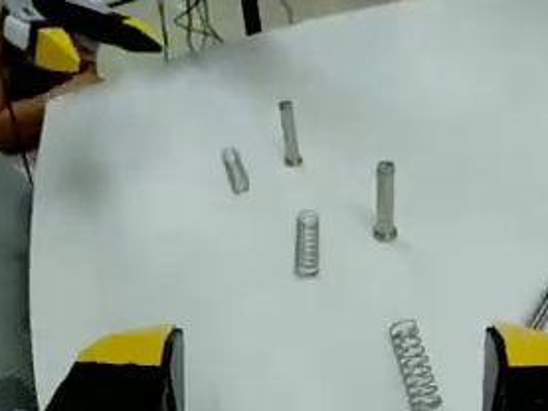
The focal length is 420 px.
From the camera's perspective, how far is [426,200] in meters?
0.326

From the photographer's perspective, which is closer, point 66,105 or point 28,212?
point 28,212

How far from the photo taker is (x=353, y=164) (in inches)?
14.85

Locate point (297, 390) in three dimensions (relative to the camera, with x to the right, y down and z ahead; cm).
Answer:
(1.1, 10.2, 21.5)

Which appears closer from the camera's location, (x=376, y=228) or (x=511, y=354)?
(x=511, y=354)

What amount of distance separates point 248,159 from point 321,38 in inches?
15.81

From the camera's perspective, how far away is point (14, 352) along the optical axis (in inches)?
10.14

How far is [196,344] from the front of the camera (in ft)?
0.806

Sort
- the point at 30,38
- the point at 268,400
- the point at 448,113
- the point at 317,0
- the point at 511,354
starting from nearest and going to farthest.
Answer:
the point at 511,354 → the point at 268,400 → the point at 30,38 → the point at 448,113 → the point at 317,0

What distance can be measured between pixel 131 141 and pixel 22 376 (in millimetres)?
295

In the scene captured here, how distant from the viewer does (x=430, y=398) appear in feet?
0.647

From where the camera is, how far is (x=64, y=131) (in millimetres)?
512

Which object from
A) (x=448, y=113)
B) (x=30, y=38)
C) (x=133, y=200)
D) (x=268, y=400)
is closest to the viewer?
(x=268, y=400)

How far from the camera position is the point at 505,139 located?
38.1 cm

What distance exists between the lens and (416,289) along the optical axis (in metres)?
0.257

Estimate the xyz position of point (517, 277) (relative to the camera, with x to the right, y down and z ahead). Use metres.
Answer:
(0.161, 0.053, 0.247)

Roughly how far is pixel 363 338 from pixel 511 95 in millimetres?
398

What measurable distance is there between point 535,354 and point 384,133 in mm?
355

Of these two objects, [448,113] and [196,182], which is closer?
[196,182]

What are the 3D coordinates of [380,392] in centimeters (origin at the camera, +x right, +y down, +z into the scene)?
(5.4, 10.2, 20.6)

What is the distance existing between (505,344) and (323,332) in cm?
16.0

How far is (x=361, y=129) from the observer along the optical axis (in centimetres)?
42.7

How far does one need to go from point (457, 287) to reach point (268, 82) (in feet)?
1.308
